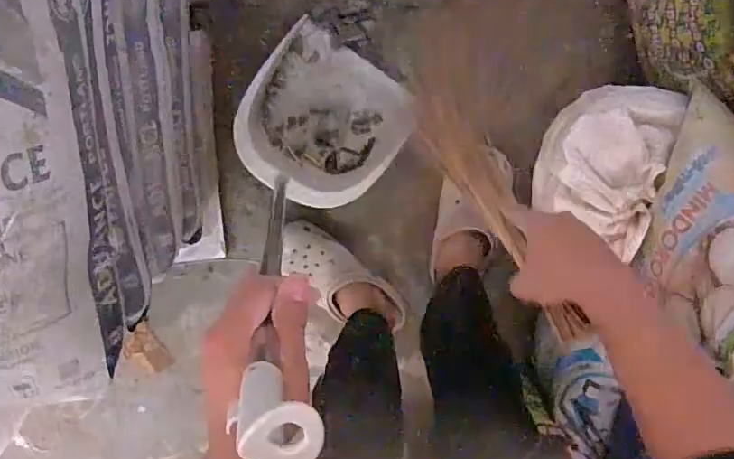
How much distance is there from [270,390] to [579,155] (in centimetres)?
58.3

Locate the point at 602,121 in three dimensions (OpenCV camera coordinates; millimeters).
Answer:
(312, -159, 705)

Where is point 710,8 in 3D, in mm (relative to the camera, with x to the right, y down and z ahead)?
(461, -351, 647)

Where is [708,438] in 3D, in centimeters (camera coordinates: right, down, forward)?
(44.8, 26.3, 59.2)

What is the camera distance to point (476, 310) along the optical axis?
917mm

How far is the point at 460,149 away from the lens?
0.935m

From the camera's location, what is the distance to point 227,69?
3.073 ft

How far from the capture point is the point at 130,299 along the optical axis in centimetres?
63.3

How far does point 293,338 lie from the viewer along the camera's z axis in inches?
13.28

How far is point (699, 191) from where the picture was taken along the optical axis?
609 mm

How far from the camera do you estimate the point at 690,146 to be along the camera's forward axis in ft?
2.115

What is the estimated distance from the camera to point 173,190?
755 millimetres

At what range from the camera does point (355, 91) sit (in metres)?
0.919
